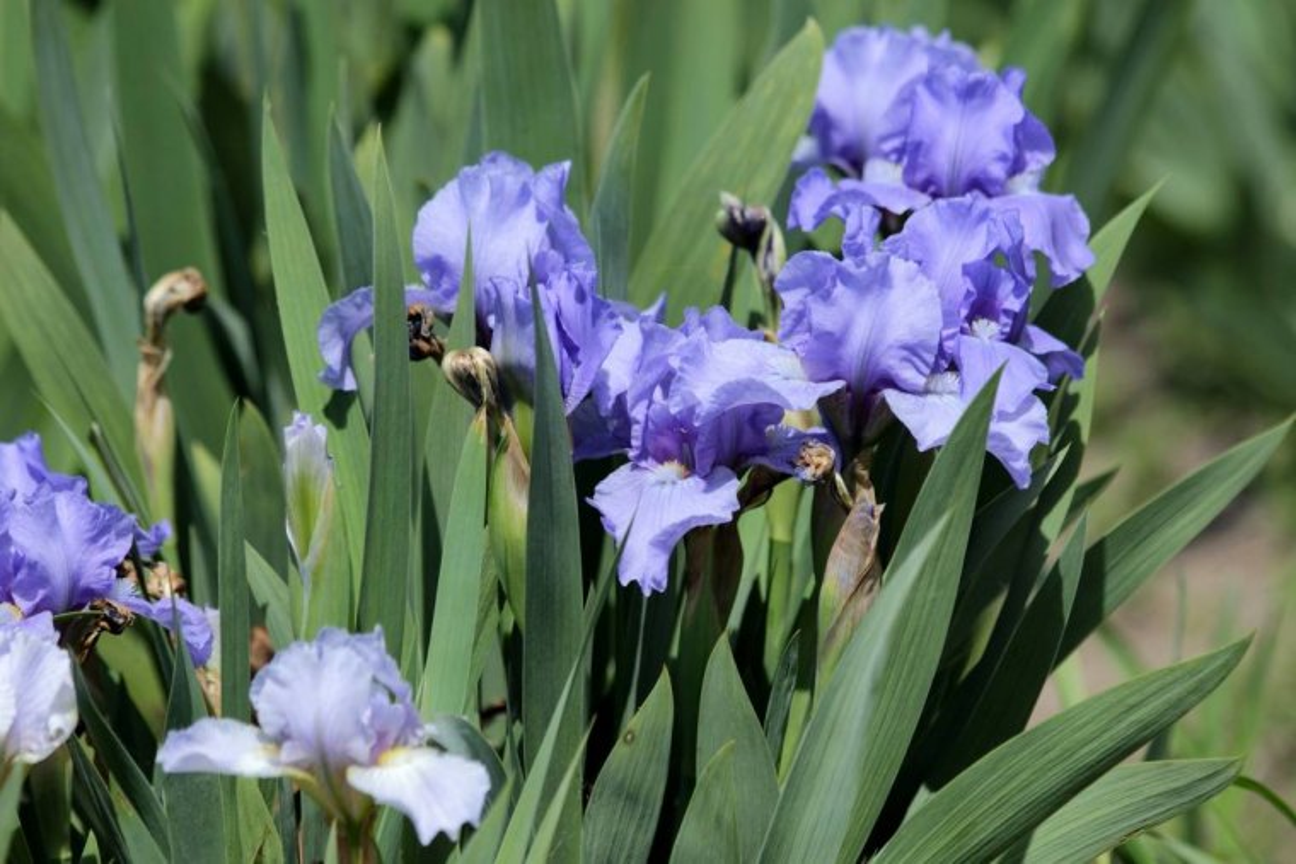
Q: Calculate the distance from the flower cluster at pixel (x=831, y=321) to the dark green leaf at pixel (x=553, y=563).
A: About 3.5 inches
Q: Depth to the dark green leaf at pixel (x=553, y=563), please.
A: About 21.5 inches
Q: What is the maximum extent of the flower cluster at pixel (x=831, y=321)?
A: About 7.3 inches
